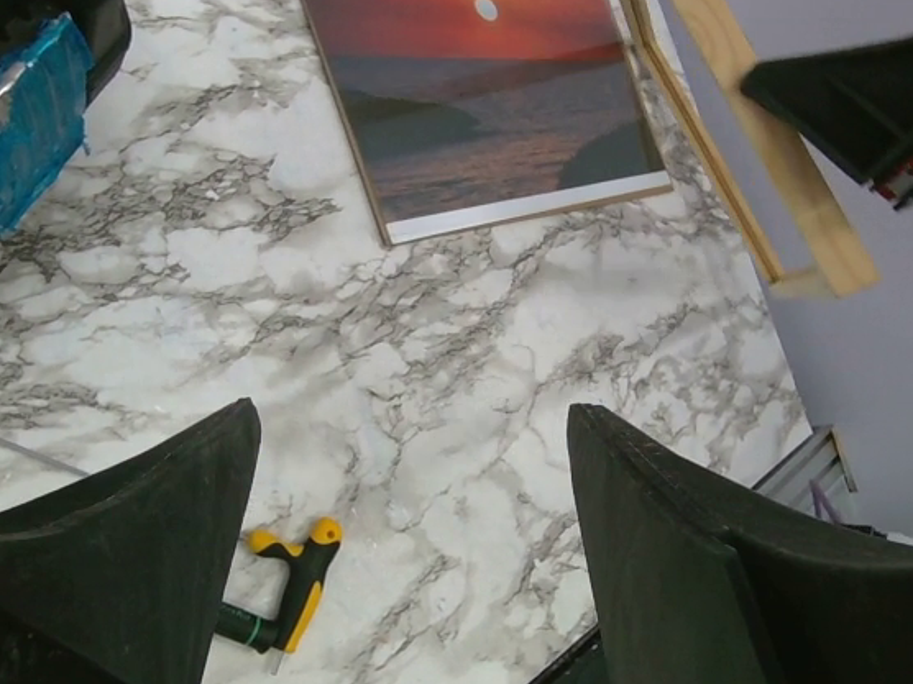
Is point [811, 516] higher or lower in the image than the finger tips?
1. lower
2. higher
1
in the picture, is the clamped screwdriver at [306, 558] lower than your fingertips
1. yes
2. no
1
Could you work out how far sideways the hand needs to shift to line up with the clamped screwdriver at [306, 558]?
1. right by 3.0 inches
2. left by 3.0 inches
2
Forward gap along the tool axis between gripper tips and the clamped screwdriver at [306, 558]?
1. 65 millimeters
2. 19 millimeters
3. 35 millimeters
1
